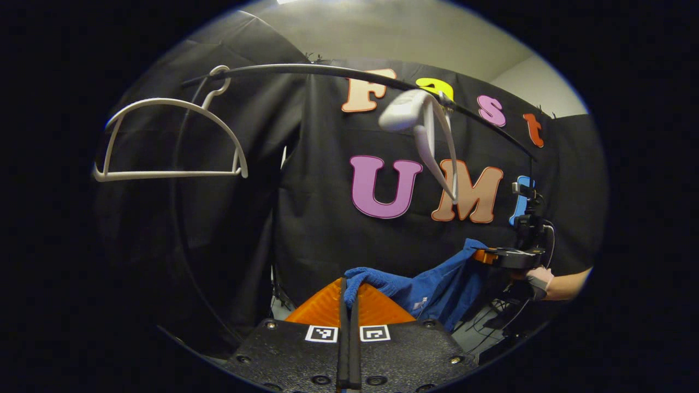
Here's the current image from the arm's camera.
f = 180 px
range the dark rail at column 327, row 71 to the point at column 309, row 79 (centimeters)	82.9
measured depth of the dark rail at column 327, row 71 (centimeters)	16.8
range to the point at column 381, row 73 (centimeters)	66.4
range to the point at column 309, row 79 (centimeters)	73.2
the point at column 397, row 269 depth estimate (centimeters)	73.0
